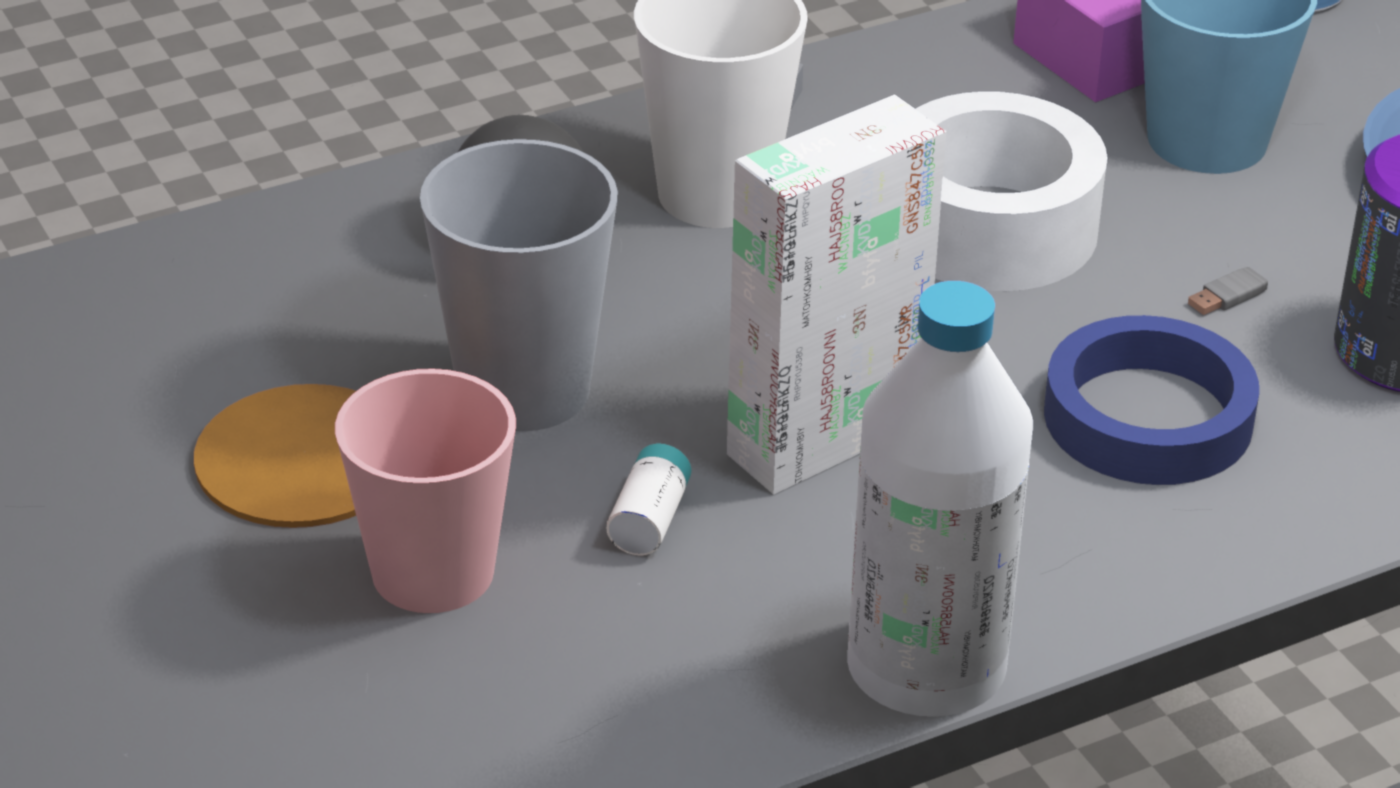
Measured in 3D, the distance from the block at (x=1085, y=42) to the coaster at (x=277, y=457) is 0.5 m.
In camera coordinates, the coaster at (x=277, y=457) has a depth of 1.4 m.
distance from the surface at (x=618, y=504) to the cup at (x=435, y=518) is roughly 0.1 m
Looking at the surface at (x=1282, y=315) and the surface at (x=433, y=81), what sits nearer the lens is the surface at (x=1282, y=315).
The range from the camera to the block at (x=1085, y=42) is 1.7 m.
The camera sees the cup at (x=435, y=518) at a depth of 1.3 m.
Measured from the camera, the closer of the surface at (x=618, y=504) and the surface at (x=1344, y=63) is the surface at (x=618, y=504).
